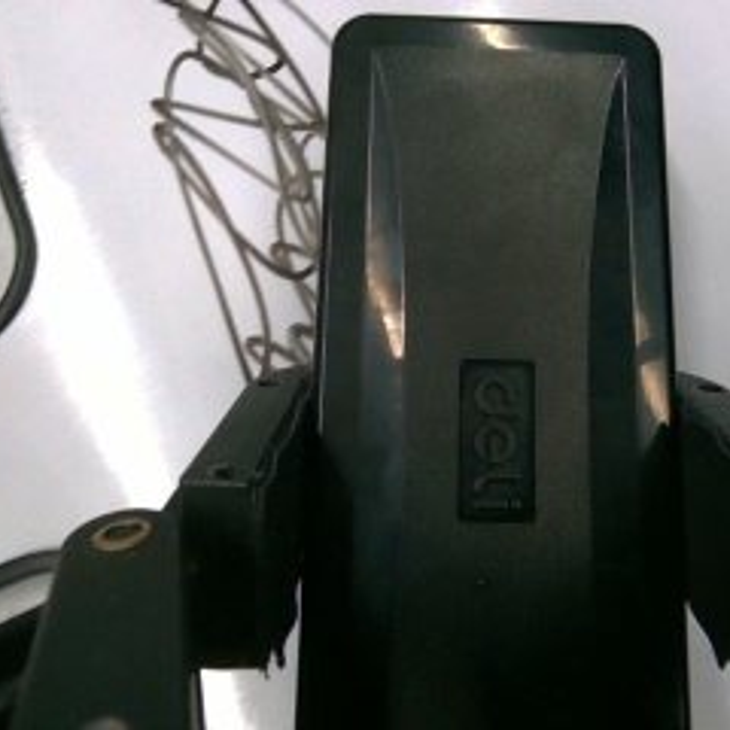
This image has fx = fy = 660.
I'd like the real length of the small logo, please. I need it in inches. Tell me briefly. That's around 0.7 inches.
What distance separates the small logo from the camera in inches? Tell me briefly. About 3.1 inches from the camera.
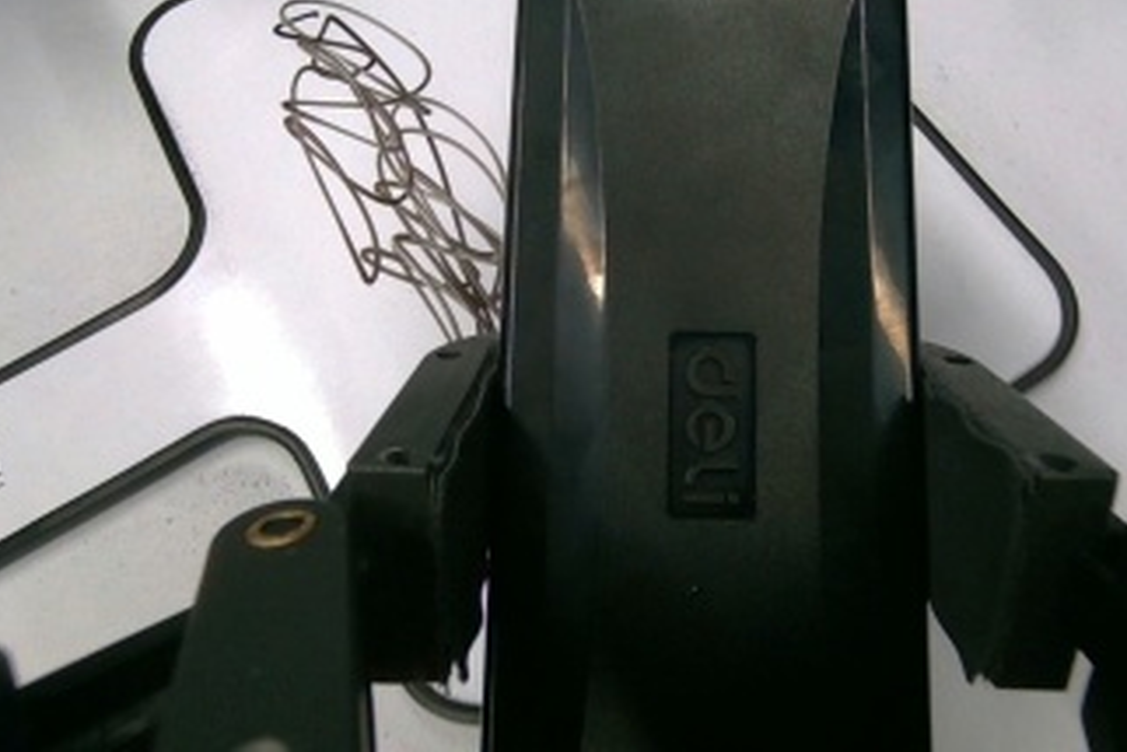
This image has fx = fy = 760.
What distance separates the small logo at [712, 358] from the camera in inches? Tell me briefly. About 3.1 inches from the camera.
